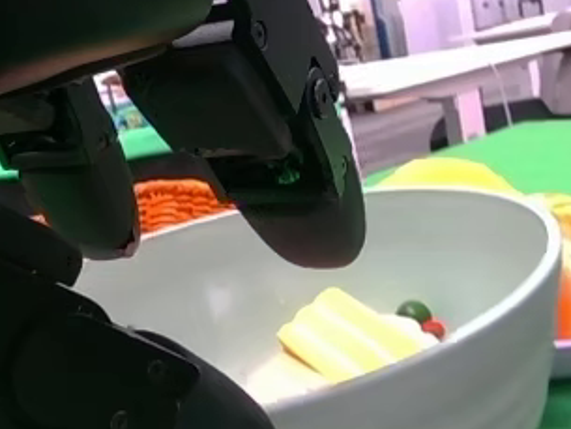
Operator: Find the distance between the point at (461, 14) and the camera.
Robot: About 5.740 metres
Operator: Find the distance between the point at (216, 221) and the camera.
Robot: About 0.351 metres
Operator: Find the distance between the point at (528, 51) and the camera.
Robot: About 1.547 metres
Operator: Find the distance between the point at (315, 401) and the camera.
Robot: About 0.153 metres
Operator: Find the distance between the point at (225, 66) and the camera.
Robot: About 0.141 metres
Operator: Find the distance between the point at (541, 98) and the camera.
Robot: About 2.187 metres
